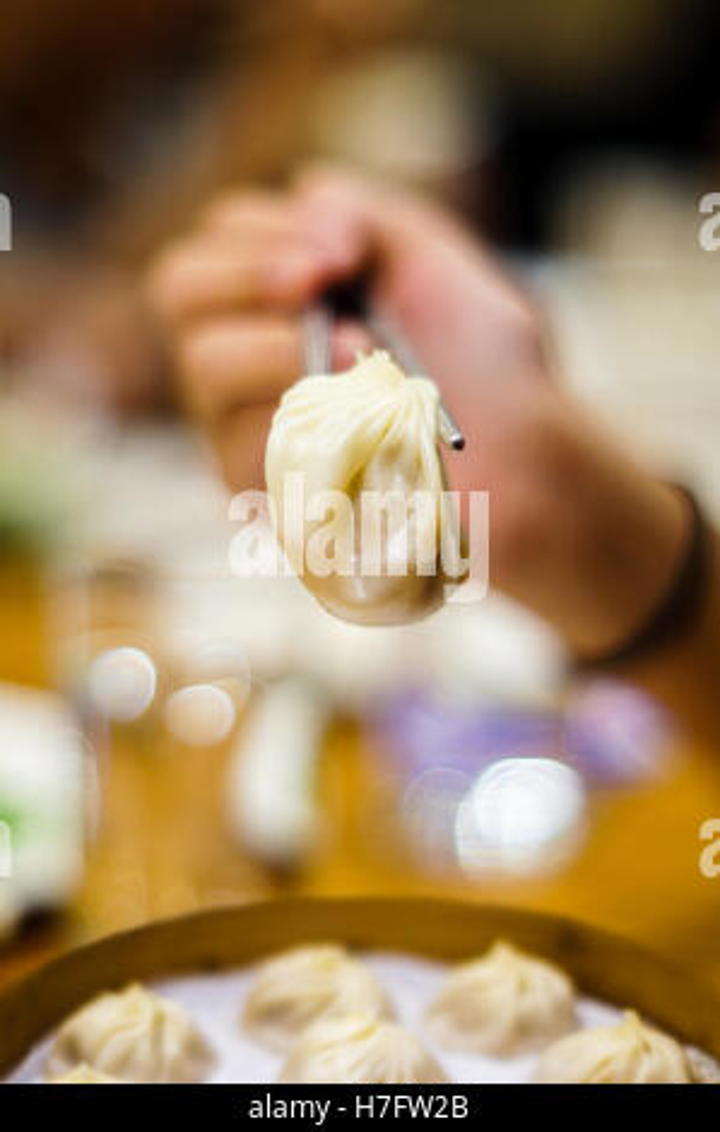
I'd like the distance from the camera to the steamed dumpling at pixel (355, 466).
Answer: Roughly 388 mm
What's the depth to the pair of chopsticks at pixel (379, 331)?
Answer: Roughly 459 mm
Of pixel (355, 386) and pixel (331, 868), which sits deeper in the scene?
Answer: Pixel (331, 868)
